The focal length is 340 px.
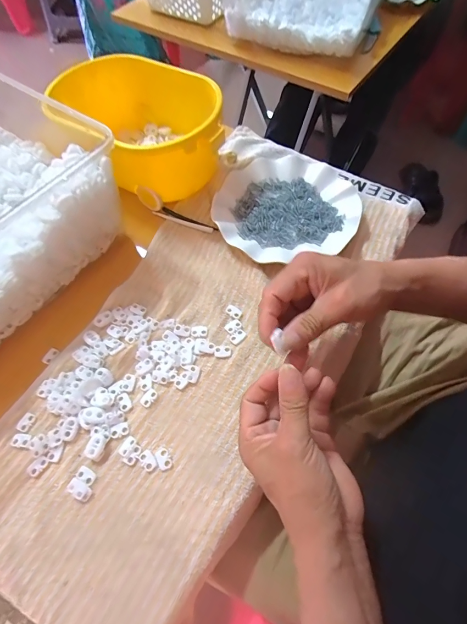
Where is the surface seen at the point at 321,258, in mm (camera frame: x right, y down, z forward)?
(75, -46, 296)

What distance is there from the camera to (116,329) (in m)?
0.392

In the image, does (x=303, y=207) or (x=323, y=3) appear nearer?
(x=303, y=207)

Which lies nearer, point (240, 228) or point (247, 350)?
point (247, 350)

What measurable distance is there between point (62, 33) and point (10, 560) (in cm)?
233.3

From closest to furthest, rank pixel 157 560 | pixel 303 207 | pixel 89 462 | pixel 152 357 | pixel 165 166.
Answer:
pixel 157 560 → pixel 89 462 → pixel 152 357 → pixel 165 166 → pixel 303 207

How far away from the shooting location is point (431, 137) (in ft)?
4.548

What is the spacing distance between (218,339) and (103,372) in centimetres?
12.7

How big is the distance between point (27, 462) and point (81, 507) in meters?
0.070

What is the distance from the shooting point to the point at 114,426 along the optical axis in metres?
0.342

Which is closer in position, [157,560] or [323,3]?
[157,560]

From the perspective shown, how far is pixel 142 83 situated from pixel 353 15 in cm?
44.0

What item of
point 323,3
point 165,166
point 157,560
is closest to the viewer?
point 157,560

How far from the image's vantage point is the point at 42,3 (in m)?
1.715

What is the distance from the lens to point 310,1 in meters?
0.688

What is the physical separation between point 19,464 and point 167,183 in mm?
349

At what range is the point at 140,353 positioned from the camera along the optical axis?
1.221 ft

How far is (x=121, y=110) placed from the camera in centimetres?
53.2

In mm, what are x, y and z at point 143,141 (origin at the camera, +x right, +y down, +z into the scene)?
(-142, -269, 545)

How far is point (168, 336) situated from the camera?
384 mm

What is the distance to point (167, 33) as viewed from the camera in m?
0.757

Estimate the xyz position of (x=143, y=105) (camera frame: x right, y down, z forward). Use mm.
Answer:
(-140, -319, 534)

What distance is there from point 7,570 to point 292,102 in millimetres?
1181
